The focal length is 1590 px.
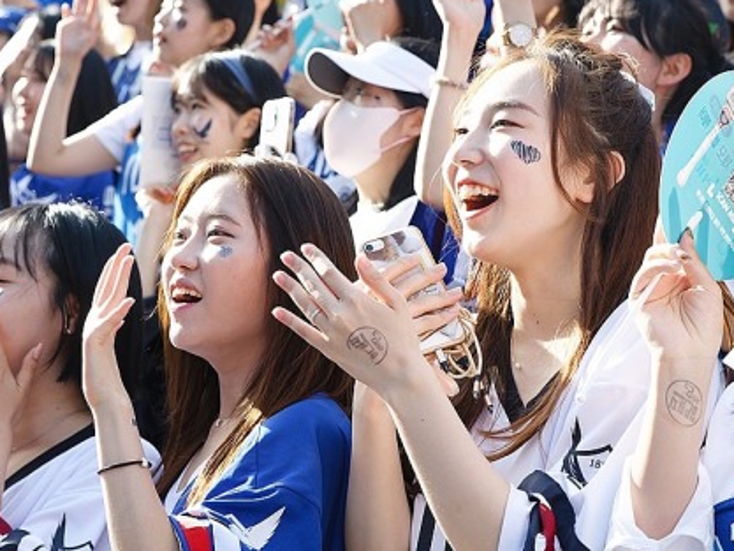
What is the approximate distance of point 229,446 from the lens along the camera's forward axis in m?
2.75

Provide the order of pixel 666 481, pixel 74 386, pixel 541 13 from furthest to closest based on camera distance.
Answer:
pixel 541 13
pixel 74 386
pixel 666 481

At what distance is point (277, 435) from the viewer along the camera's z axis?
8.69 ft

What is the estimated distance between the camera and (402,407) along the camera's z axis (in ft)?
7.44

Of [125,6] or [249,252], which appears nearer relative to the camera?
[249,252]

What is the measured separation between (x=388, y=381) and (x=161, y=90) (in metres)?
2.81

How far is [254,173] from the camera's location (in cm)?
294

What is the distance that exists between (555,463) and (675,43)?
1.99m

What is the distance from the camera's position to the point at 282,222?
2.91 meters

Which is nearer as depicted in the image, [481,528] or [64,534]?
[481,528]

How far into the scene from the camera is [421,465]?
2.27 m

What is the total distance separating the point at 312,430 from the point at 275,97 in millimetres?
2415

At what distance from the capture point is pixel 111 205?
604cm

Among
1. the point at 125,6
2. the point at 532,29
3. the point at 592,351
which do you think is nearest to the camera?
the point at 592,351

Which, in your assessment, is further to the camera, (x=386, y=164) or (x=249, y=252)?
(x=386, y=164)

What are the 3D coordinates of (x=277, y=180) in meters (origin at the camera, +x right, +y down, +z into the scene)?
(-0.16, -0.17, 2.94)

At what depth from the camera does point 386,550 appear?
2544 millimetres

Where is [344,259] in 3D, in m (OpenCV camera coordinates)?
(-0.04, -0.03, 2.96)

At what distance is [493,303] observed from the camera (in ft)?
9.30

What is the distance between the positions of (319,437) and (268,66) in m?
2.44

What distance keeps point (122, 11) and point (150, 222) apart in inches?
97.1

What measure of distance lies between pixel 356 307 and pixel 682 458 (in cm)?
51

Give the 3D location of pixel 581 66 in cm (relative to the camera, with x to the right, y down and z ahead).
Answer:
(37, -36, 273)
